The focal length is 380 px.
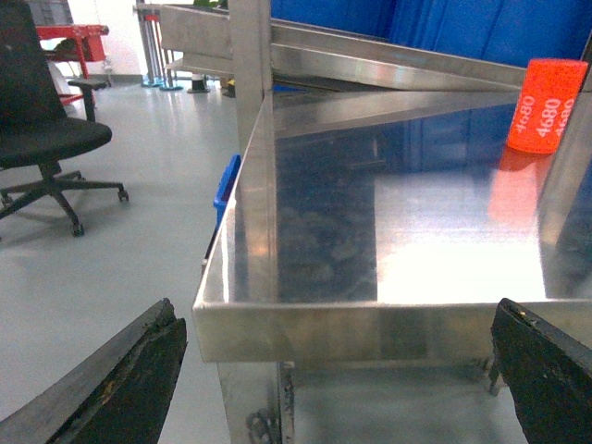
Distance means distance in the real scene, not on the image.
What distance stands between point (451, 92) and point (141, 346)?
743mm

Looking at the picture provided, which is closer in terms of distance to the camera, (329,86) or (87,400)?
(87,400)

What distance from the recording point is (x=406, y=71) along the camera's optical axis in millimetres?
663

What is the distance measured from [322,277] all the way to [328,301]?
0.065ft

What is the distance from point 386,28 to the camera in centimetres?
112.2

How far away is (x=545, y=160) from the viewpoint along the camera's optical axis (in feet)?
1.25

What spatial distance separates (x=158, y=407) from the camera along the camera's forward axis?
0.283 ft

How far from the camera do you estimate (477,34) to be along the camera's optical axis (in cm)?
71.0

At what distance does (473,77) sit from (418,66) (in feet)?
0.36

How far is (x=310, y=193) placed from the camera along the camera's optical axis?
0.31 metres

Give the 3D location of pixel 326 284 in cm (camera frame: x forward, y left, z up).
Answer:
(20.8, -1.2, -3.0)

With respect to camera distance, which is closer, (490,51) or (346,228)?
(346,228)

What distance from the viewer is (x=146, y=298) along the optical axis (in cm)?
133.1

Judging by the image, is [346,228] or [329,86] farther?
[329,86]

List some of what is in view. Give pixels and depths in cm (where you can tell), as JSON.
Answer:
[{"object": "black office chair", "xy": [47, 140]}, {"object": "capacitor", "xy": [547, 106], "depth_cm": 36.7}]

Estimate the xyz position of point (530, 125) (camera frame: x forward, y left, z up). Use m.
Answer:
(0.386, -0.236, 0.110)

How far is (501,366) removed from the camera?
9.8 centimetres

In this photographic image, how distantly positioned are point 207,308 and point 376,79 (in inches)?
23.85
